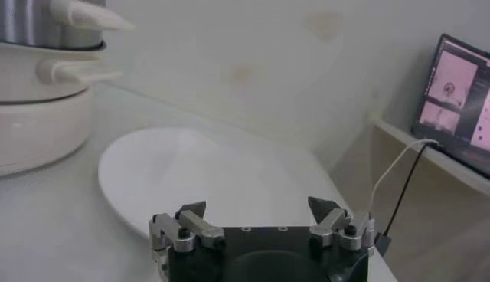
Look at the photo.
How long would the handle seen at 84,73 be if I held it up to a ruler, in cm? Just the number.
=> 8.9
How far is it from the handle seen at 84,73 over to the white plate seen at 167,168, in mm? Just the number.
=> 180
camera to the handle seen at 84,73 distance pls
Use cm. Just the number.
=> 26.8
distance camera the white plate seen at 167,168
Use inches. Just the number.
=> 15.7
